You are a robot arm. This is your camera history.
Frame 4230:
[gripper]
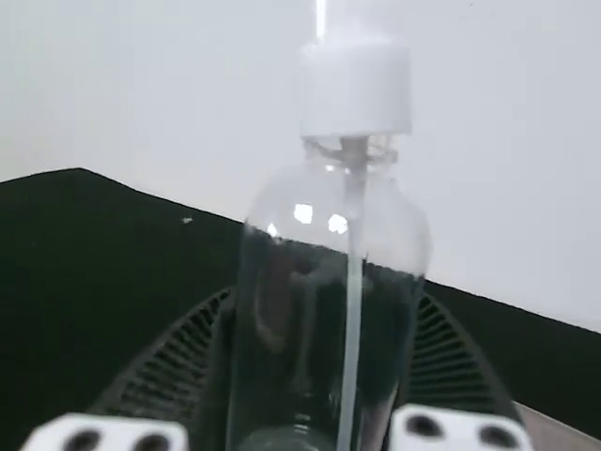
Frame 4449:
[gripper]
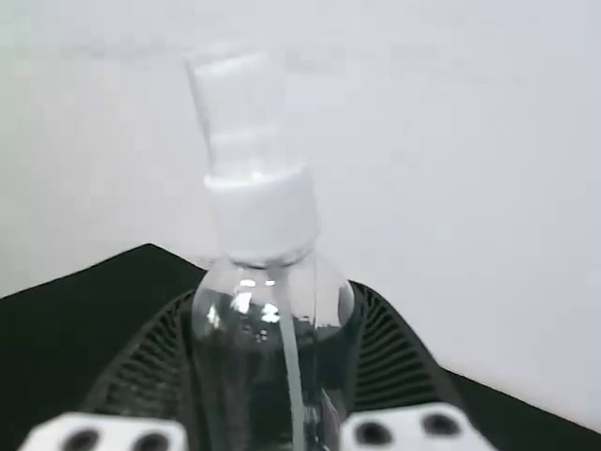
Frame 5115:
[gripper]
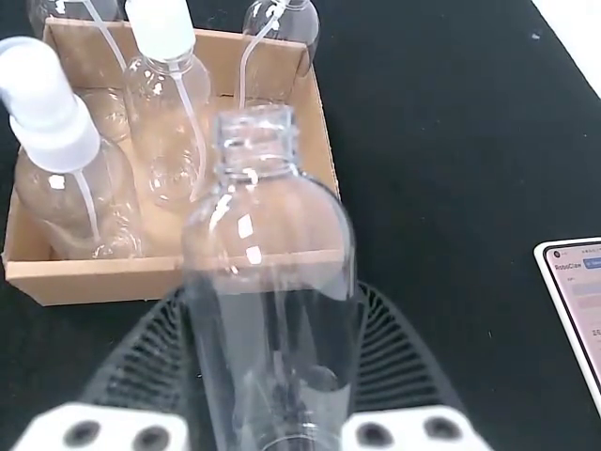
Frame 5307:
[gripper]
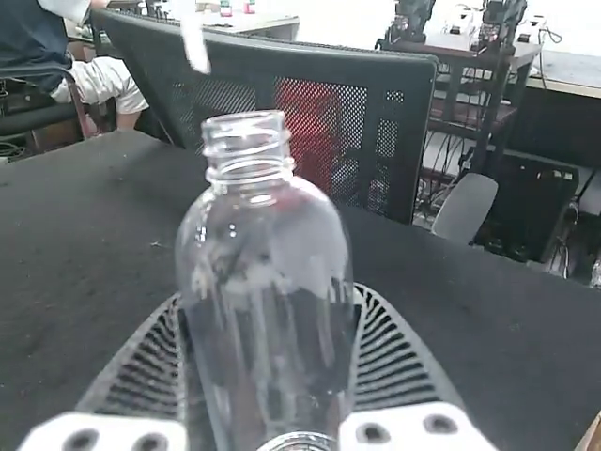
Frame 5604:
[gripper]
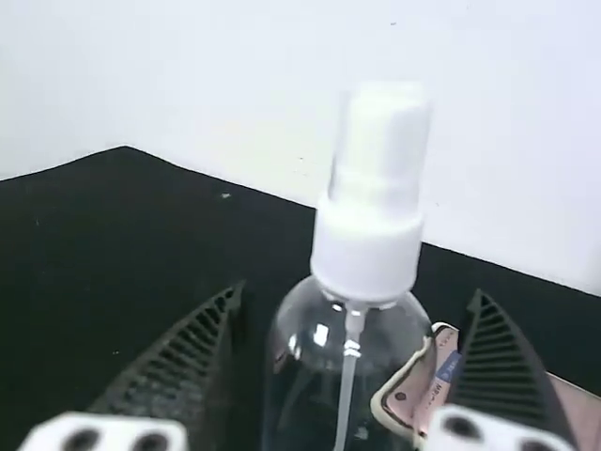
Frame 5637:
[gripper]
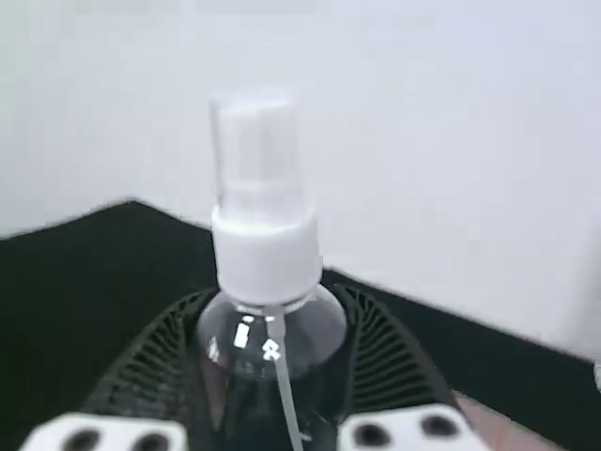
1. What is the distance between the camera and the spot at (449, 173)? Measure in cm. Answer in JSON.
{"value_cm": 33.7}
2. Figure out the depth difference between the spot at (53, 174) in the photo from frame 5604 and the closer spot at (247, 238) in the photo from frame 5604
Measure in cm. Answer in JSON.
{"value_cm": 8.3}
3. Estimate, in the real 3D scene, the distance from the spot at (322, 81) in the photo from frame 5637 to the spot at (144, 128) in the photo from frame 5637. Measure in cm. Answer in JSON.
{"value_cm": 23.3}
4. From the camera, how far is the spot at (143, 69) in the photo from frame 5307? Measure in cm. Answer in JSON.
{"value_cm": 69.2}
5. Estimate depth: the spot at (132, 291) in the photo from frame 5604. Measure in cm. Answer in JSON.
{"value_cm": 25.5}
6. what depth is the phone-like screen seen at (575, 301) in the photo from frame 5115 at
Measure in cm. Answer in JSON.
{"value_cm": 29.2}
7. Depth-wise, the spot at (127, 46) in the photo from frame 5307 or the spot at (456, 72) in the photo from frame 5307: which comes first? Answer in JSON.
{"value": "spot at (127, 46) in the photo from frame 5307"}
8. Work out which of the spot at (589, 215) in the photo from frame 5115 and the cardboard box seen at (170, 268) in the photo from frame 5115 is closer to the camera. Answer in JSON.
{"value": "cardboard box seen at (170, 268) in the photo from frame 5115"}
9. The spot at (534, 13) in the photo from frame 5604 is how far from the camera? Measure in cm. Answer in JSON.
{"value_cm": 26.1}
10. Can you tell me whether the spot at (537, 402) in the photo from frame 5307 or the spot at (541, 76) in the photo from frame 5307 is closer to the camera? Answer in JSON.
{"value": "spot at (537, 402) in the photo from frame 5307"}
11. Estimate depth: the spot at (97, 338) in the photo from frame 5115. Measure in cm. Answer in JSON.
{"value_cm": 22.3}
